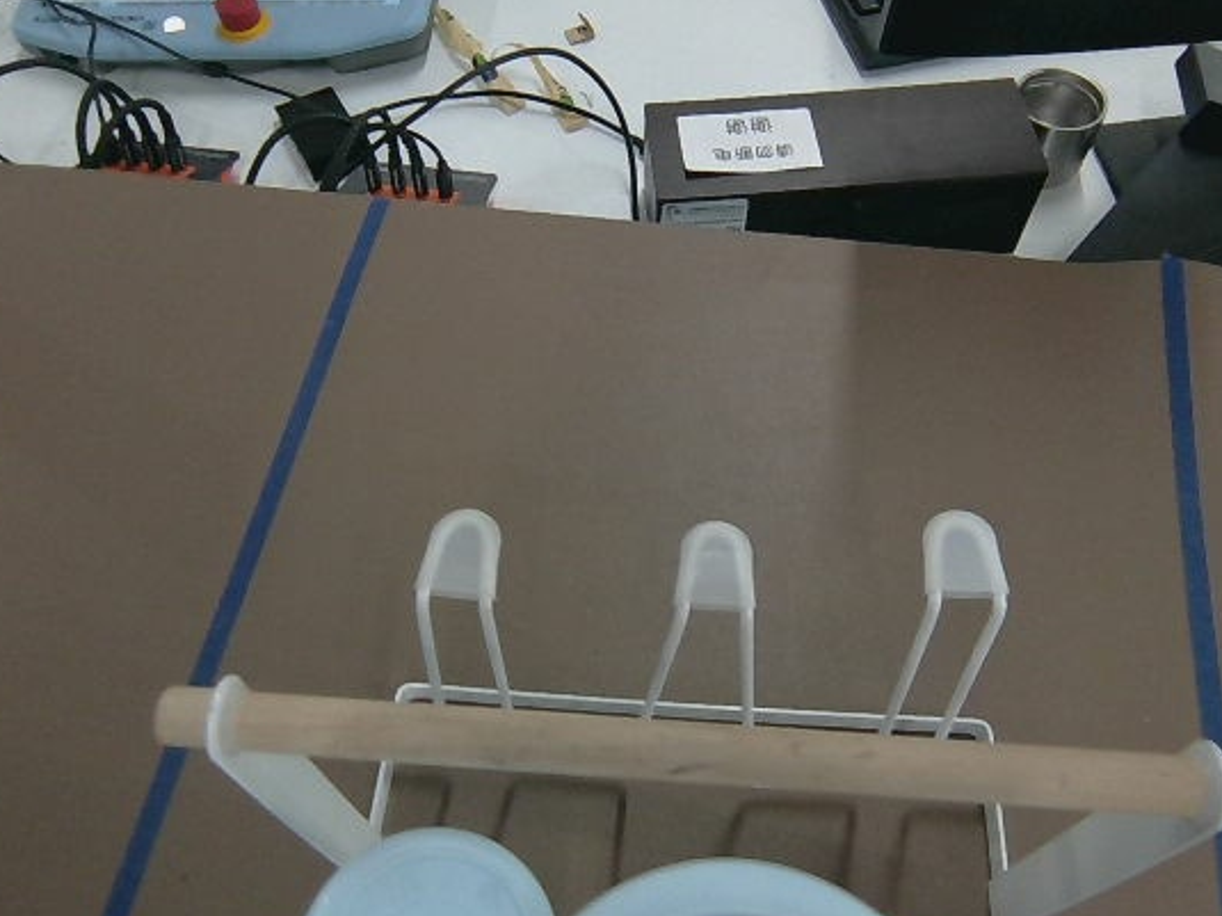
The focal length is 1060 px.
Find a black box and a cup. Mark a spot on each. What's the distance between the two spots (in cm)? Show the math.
Black box: pixel (935, 165), depth ≈ 60.4 cm
Cup: pixel (1063, 101), depth ≈ 64.2 cm
Gap across the image ≈ 10.3 cm
Depth gap = 64.2 - 60.4 = 3.8 cm
Straight-line distance = √(gap across the image² + depth gap²) = √(10.3² + 3.8²) = 11.0 cm
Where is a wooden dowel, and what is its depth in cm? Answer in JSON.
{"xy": [565, 743], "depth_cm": 23.6}
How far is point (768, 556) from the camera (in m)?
0.448
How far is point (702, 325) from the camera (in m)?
0.507
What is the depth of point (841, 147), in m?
0.612
